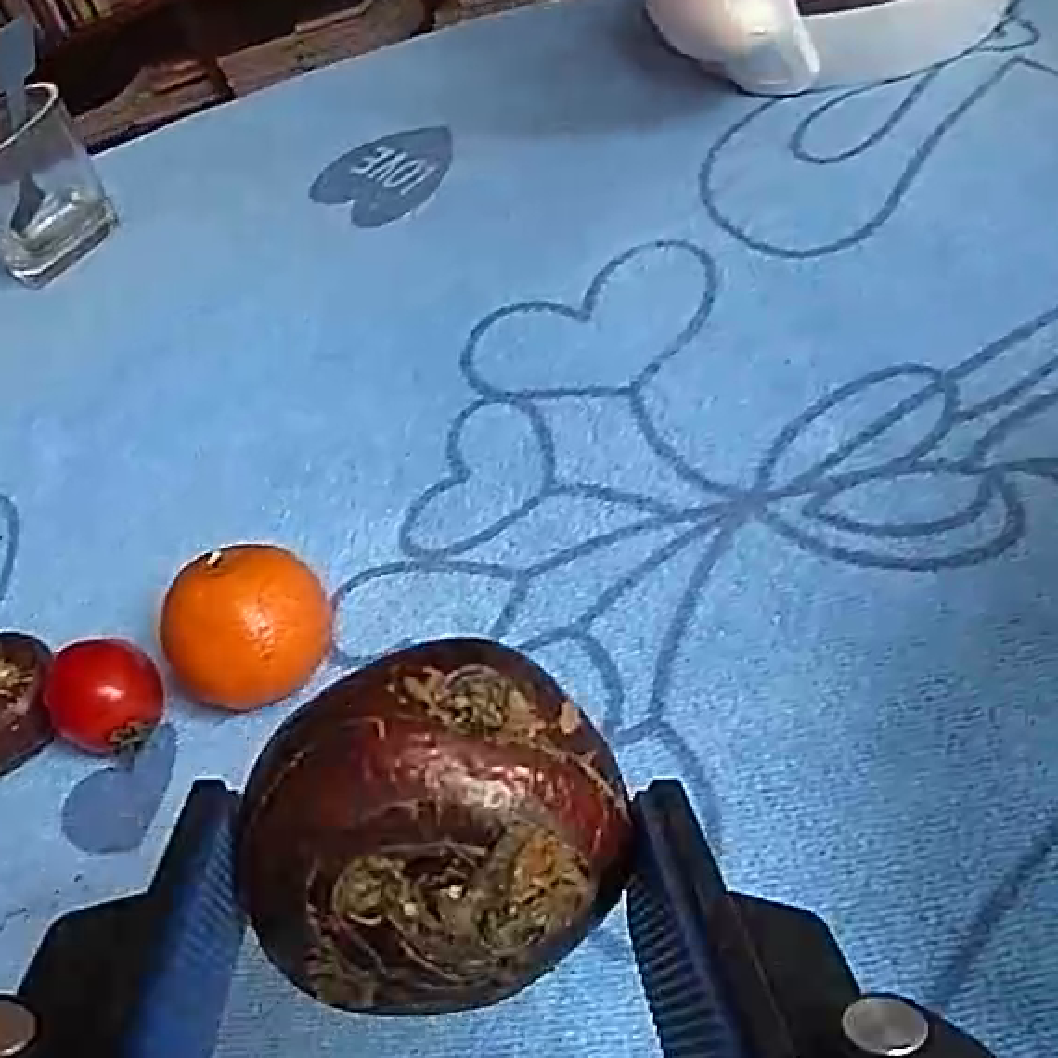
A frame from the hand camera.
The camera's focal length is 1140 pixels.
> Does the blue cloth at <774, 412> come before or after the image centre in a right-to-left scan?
before
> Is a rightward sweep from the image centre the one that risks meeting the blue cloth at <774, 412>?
yes
